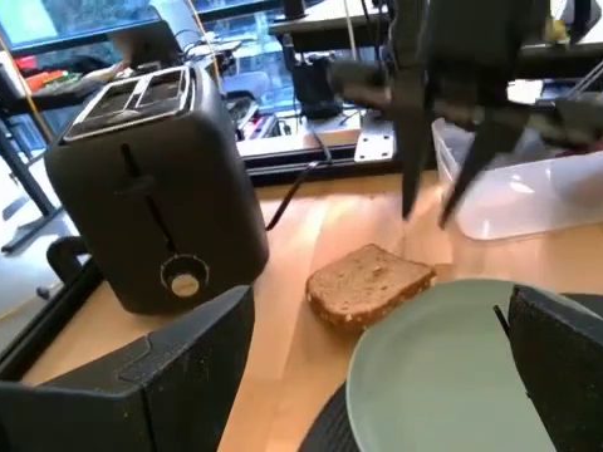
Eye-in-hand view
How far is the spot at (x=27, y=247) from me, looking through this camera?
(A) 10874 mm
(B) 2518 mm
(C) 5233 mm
B
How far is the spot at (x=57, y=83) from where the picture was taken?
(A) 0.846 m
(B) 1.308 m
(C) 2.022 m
C
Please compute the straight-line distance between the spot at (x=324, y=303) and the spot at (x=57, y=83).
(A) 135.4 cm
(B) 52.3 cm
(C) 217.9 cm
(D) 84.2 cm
C
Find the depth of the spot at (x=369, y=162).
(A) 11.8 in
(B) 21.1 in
B
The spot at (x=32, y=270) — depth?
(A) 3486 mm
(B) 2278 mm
B
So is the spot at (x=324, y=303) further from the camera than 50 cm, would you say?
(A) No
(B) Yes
A
